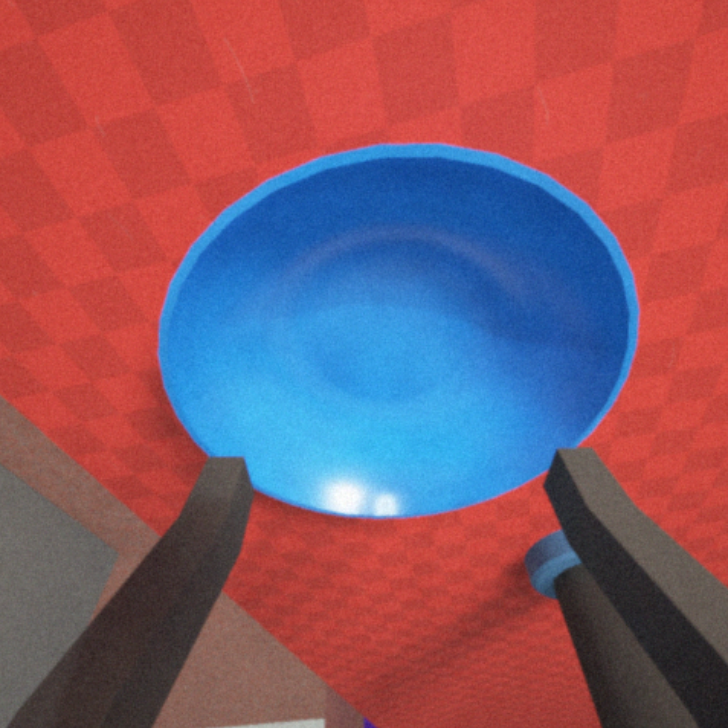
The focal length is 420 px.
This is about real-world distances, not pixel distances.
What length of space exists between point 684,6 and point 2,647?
1.882 meters

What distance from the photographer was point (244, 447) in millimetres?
188

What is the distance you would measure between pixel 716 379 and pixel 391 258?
18.1cm

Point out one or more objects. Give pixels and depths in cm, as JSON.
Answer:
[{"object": "bowl", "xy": [399, 330], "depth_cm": 18.2}]

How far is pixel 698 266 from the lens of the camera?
0.170m

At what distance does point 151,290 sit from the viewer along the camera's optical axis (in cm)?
17.2

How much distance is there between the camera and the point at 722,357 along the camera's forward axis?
0.657 ft

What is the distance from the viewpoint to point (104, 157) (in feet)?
0.463

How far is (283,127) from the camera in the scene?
13.7cm

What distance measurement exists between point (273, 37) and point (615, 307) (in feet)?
0.441

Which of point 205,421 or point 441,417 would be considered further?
point 441,417

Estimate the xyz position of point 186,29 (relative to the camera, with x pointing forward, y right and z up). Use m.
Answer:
(0.121, -0.050, 0.094)

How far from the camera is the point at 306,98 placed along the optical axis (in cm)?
13.2

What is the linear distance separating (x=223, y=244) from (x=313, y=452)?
0.116 meters

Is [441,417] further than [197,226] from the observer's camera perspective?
Yes

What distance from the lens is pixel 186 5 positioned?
0.388ft

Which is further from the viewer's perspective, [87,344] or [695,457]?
[695,457]

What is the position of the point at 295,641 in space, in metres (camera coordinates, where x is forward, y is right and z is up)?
(0.429, -0.073, -0.295)
